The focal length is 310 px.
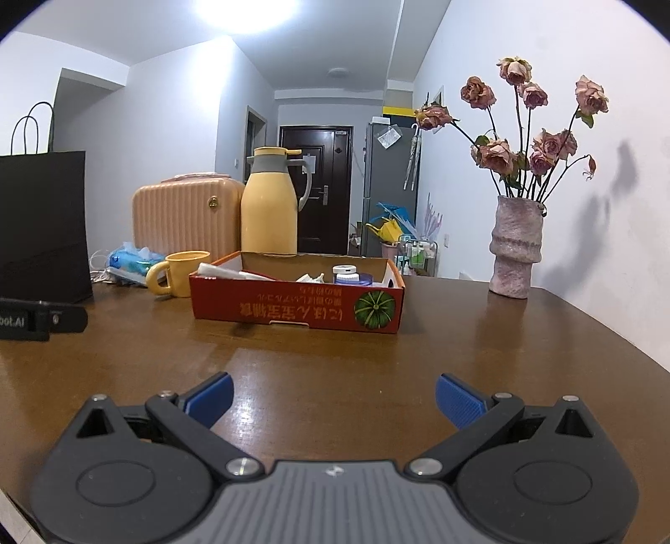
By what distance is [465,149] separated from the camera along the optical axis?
5.155ft

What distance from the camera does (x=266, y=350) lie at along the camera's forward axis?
39.2 centimetres

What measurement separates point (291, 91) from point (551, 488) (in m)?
5.243

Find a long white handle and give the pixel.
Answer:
(228, 272)

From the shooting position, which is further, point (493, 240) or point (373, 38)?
point (373, 38)

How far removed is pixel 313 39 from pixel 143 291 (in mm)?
3370

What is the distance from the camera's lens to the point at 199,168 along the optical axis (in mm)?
2651

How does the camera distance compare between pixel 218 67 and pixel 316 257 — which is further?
pixel 218 67

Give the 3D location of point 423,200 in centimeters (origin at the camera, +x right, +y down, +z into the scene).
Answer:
(82.2, -95.8, 273.1)

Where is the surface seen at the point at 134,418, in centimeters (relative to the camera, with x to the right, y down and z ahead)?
(-5.9, 3.4, 7.3)

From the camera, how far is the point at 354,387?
1.059 ft

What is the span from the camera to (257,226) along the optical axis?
0.689 metres

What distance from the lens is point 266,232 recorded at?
0.694m

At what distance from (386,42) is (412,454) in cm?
364.5

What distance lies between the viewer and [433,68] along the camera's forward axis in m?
2.121

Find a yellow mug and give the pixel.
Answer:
[182,273]

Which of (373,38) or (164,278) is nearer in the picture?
(164,278)

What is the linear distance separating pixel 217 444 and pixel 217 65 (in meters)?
3.488

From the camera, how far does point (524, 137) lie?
88.2 cm
